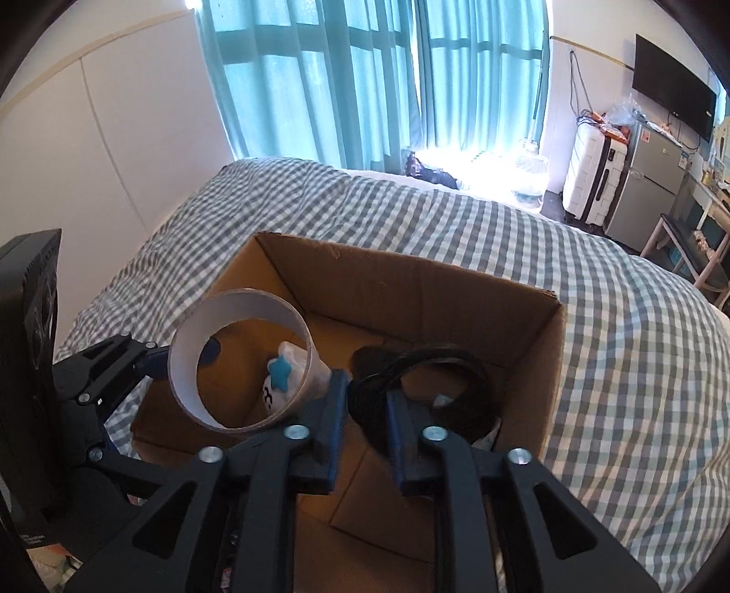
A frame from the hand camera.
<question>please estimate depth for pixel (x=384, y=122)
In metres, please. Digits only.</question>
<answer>1.371</answer>
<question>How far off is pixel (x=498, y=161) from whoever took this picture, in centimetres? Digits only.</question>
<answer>143.1</answer>
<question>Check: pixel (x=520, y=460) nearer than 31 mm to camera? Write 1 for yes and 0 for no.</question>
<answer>0</answer>
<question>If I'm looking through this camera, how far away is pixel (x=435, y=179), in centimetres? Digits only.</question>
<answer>155.9</answer>
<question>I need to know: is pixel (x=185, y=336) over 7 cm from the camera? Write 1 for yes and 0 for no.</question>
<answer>1</answer>
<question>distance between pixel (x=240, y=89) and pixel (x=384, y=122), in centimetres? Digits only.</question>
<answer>96.6</answer>
